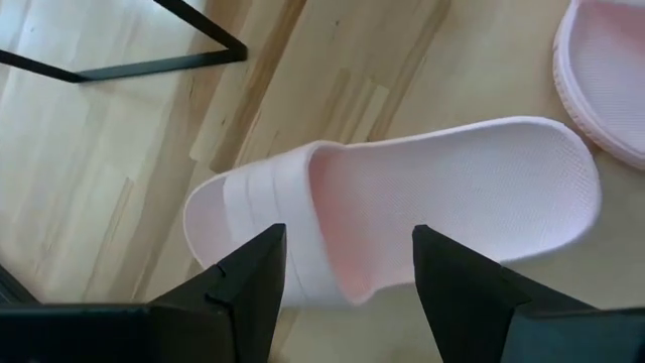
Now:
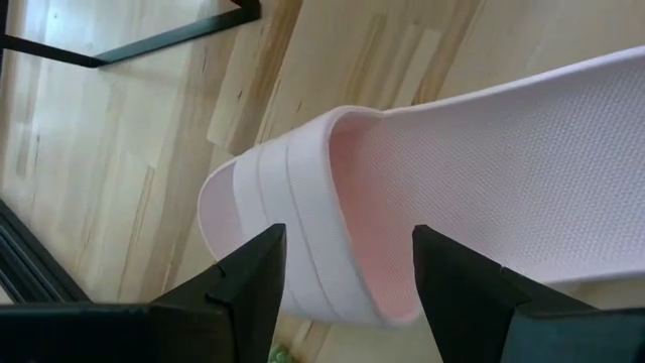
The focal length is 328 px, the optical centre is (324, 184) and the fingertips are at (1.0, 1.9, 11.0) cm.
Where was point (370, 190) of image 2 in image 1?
[334, 204]
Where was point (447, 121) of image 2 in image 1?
[392, 154]
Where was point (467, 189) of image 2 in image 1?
[411, 204]
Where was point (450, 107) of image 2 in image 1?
[399, 145]
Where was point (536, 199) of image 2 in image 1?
[459, 212]
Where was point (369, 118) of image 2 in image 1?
[336, 150]
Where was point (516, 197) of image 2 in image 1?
[446, 211]
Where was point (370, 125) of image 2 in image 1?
[337, 155]
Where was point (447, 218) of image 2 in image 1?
[398, 227]
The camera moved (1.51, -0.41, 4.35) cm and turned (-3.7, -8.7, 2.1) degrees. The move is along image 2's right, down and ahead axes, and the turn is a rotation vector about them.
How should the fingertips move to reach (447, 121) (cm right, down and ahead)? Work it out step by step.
Same point in image 1: (392, 154)
Lens distortion: small
Without the rotation = (392, 154) rotated by (3.7, 8.7, -2.1) degrees = (445, 127)
Shift in y = 127 - 121 = 6 px, too small to triangulate
Depth ~ 14.9 cm
Right of the camera = (x - centre x) * depth / focal length = (447 - 324) * 14.9 / 328 = 5.6 cm
Down from the camera = (y - centre y) * depth / focal length = (121 - 184) * 14.9 / 328 = -2.9 cm
From the fingertips = (right, down, depth) - fingertips = (5.6, -2.9, 14.9) - (1.0, 1.9, 11.0) = (4.6, -4.8, 3.9) cm
Between the fingers? no
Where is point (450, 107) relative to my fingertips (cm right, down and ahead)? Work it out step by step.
Same point in image 1: (399, 145)
Lens distortion: small
Without the rotation = (399, 145) rotated by (3.7, 8.7, -2.1) degrees = (453, 117)
Shift in y = 117 - 107 = 10 px
Pixels from centre = 117 - 184 = -67 px
Depth = (focal length * move down - pixels from centre * move ahead) / shift = (328 * (-0.41) - (-67) * 4.35) / 10 = (-134.48 - (-291.45)) / 10 = 156.97 / 10 = 15.7 cm
Right of the camera = (x - centre x) * depth / focal length = (450 - 324) * 15.7 / 328 = 6.0 cm
Down from the camera = (y - centre y) * depth / focal length = (107 - 184) * 15.7 / 328 = -3.7 cm
From the fingertips = (right, down, depth) - fingertips = (6.0, -3.7, 15.7) - (1.0, 1.9, 11.0) = (5.0, -5.6, 4.7) cm
Between the fingers? no
